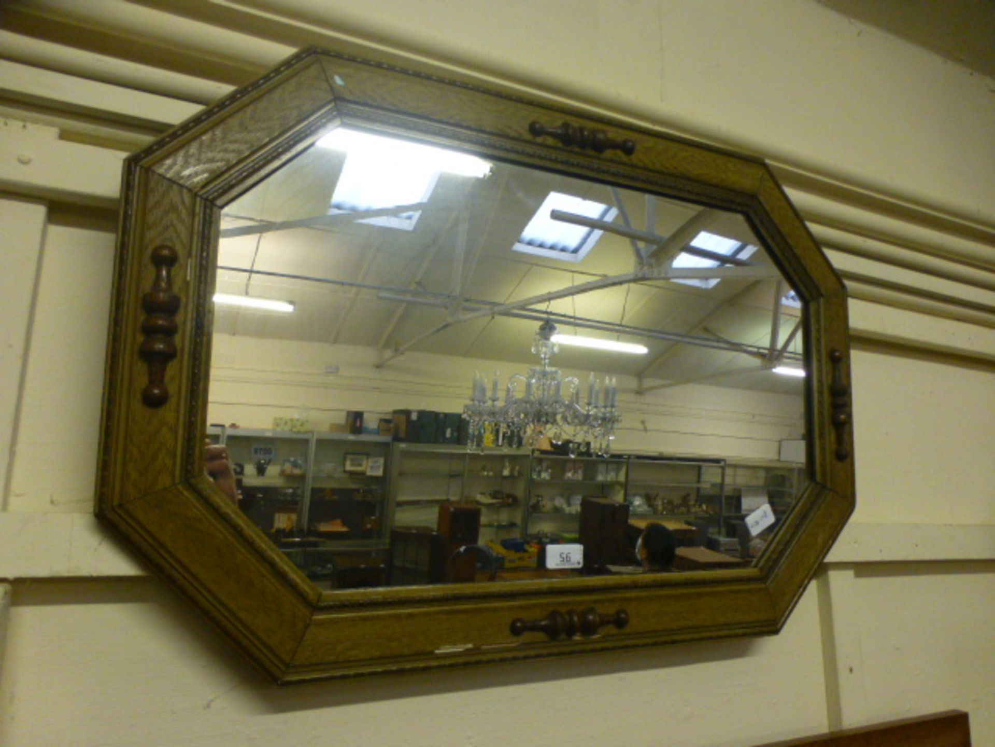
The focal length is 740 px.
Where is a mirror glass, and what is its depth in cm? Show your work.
Location: (499, 372)
Opposite edges: (216, 327), (803, 422)
Size in the image = sqrt((803 - 216)**2 + (422 - 327)**2) = 595 px
Physical size ~ 63.9 cm
Distance = focal length * physical size / size in the image = 740 * 63.9 / 595 = 79.5 cm
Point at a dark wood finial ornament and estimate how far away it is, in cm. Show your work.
Location: (158, 326)
Opposite edges: (154, 405), (164, 244)
Size in the image = sqrt((164 - 154)**2 + (405 - 244)**2) = 161 px
Physical size ~ 13.8 cm
Distance = focal length * physical size / size in the image = 740 * 13.8 / 161 = 63.4 cm
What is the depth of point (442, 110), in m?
0.761
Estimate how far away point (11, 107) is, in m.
0.669
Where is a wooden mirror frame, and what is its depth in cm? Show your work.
Location: (460, 611)
Opposite edges: (114, 313), (849, 480)
Size in the image = sqrt((849 - 114)**2 + (480 - 313)**2) = 754 px
Physical size ~ 71.0 cm
Distance = focal length * physical size / size in the image = 740 * 71.0 / 754 = 69.7 cm
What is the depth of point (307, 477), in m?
0.700
